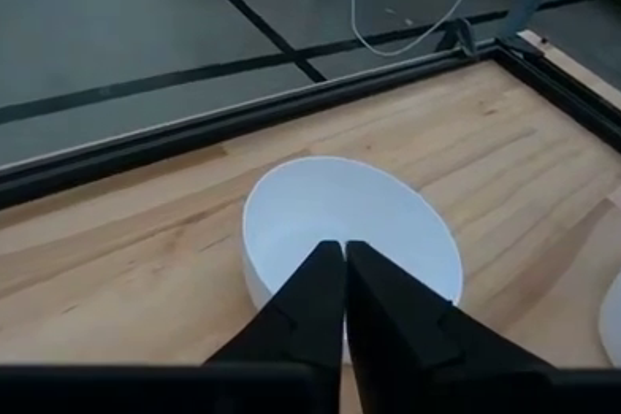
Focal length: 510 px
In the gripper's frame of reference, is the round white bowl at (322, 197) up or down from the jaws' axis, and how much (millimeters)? 96 millimeters down.
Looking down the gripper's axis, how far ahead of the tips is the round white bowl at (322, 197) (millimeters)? 279 millimeters forward.
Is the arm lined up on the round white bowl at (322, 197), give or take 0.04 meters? Nope
